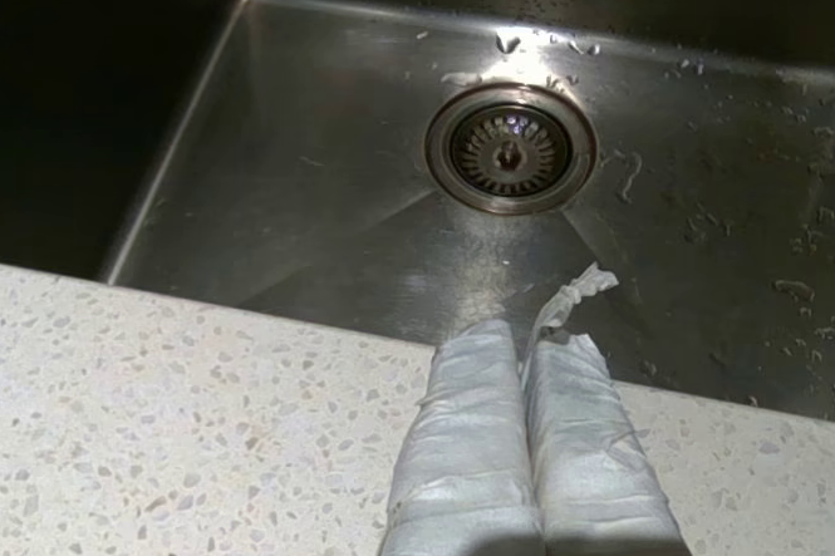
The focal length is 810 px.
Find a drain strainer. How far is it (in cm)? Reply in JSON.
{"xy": [510, 147], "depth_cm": 55.7}
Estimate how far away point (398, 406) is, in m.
0.234
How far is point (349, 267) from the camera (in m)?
0.526
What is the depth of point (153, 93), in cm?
54.1
